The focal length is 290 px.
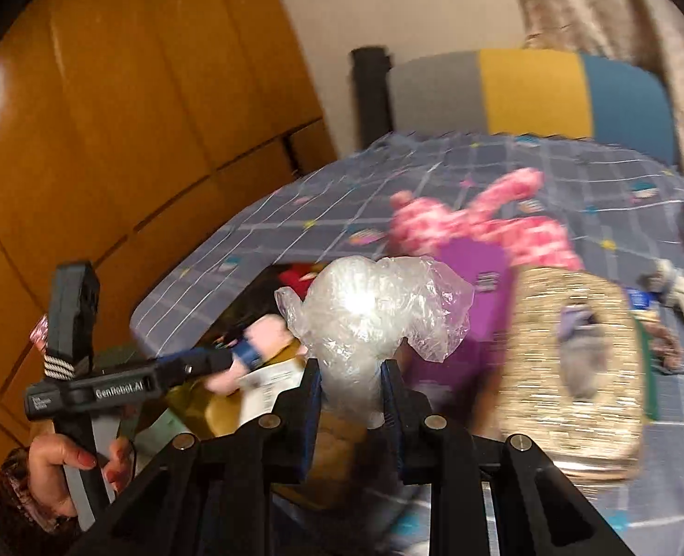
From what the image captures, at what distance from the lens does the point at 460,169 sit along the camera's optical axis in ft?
2.118

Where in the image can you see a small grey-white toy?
(678, 291)

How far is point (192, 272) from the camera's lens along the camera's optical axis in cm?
68.0

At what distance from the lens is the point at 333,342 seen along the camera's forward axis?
0.381 ft

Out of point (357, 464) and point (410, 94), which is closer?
point (357, 464)

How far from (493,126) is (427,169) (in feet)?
1.272

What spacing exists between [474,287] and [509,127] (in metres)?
0.888

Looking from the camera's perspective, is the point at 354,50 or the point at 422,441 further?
the point at 354,50

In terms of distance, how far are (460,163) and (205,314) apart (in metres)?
0.699

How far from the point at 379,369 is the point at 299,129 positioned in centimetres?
140.5

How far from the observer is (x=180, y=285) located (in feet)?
2.108

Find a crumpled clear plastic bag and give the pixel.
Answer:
(371, 310)

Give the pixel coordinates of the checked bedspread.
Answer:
(608, 207)

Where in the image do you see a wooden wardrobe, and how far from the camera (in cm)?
(144, 128), 68.3 cm

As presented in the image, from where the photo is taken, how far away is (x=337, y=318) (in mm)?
121

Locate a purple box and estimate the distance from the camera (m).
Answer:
(488,307), 0.170 m

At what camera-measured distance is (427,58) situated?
82.3 cm

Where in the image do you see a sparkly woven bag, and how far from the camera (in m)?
[576, 362], 0.122 m

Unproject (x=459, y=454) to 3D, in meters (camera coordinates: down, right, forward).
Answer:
(0.046, 0.031, 0.060)

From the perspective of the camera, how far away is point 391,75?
0.919m

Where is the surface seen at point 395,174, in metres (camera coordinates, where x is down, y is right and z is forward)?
(-0.273, 0.138, 0.708)

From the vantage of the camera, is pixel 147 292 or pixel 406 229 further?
pixel 147 292

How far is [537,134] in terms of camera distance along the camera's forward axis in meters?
0.686
